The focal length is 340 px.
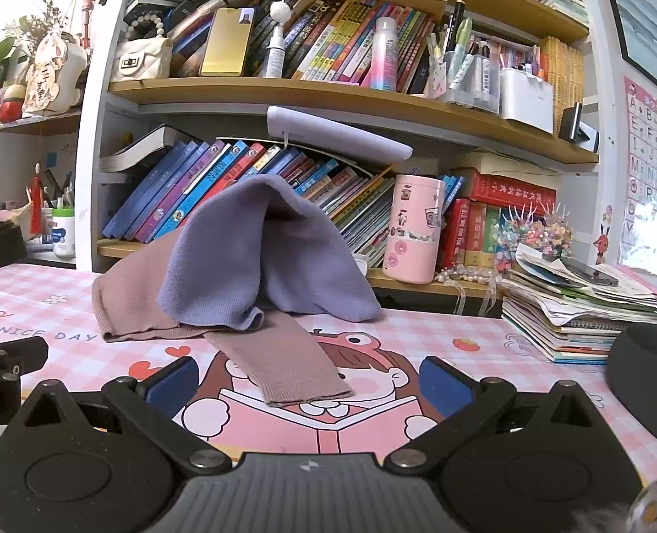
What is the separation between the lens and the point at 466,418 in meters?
0.069

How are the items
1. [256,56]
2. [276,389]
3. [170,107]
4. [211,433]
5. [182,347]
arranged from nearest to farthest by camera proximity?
[211,433], [276,389], [182,347], [256,56], [170,107]

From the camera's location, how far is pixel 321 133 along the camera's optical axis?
18.03 inches

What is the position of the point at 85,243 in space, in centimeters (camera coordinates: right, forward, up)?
(-40.9, 47.2, 4.3)

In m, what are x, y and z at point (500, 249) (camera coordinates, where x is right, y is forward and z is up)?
(0.320, 0.578, 0.034)

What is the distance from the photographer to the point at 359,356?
0.345 metres

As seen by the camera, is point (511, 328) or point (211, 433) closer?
point (211, 433)

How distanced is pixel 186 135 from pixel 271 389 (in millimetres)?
515

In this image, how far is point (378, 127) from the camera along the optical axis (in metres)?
0.583

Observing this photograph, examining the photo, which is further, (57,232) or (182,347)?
(57,232)

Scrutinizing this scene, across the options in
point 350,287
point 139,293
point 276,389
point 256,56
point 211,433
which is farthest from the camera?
point 256,56

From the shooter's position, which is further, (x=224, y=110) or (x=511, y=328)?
(x=224, y=110)

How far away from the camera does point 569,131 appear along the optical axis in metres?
0.466

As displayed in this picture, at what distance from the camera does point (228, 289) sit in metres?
0.363

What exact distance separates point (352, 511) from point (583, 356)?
0.462 meters

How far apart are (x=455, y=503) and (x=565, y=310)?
402 millimetres

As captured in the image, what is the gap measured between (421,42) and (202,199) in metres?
0.491

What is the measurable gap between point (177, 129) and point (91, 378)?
475 millimetres

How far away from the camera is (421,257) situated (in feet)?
1.664

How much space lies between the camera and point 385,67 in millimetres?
484

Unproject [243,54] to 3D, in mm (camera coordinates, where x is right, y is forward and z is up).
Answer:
(-132, 468, 347)

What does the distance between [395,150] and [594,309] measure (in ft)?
1.152

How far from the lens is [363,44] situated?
0.508 m
